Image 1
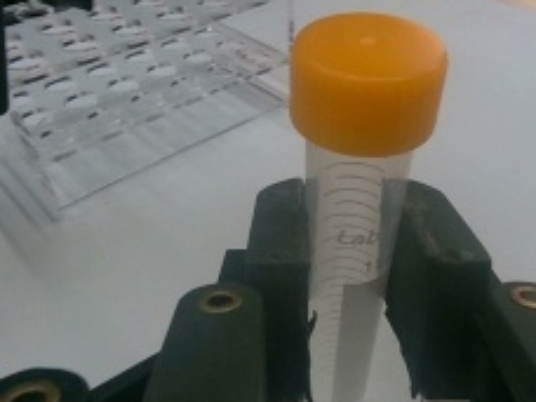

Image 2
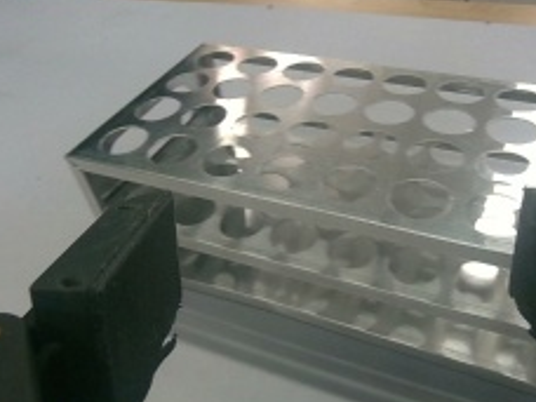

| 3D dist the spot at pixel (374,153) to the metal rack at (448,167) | 0.026 m |
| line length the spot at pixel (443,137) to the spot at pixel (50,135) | 0.279 m |
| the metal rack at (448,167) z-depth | 0.168 m |
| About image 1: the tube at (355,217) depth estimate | 0.069 m |
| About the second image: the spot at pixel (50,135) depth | 0.363 m |
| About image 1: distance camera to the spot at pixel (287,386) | 0.079 m |
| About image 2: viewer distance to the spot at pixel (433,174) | 0.165 m |
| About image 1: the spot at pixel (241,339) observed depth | 0.064 m |
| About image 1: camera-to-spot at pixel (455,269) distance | 0.071 m |
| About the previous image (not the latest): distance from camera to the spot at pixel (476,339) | 0.074 m |
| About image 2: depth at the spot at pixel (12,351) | 0.066 m |
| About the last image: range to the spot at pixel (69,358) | 0.072 m |
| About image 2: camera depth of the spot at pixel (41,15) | 0.549 m |
